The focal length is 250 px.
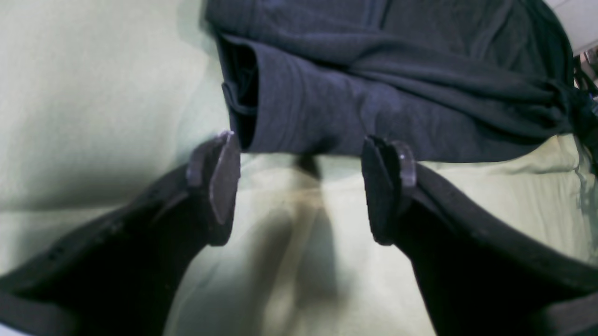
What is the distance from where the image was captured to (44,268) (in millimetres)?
48

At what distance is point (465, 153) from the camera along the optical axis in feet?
0.718

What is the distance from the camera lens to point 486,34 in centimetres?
29.2

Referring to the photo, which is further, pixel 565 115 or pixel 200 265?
pixel 565 115

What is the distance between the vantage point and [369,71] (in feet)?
0.588

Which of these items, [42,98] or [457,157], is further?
[457,157]

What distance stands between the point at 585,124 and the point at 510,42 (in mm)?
173

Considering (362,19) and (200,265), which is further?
(362,19)

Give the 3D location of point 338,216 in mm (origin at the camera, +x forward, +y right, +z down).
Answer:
(158, 21, 29)

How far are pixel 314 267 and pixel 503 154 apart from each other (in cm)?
23.0

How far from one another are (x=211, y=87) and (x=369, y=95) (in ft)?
0.320

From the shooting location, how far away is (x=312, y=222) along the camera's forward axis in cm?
14.9

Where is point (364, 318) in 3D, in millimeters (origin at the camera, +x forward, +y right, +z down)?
(150, 36, 88)

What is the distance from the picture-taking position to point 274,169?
14.6 centimetres

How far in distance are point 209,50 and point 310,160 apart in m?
0.087

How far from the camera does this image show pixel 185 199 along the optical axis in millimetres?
73

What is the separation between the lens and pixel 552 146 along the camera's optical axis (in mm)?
309

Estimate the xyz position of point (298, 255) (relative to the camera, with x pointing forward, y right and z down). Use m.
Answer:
(0.141, -0.003, 0.047)

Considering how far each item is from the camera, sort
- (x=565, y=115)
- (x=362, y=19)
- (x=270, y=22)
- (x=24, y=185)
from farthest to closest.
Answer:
(x=565, y=115) > (x=362, y=19) > (x=270, y=22) > (x=24, y=185)

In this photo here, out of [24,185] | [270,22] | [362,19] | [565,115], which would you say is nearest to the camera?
[24,185]

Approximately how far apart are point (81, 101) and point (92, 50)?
2.7 cm

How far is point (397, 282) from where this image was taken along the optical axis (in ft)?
0.546

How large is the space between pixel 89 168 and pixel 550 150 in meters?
0.439
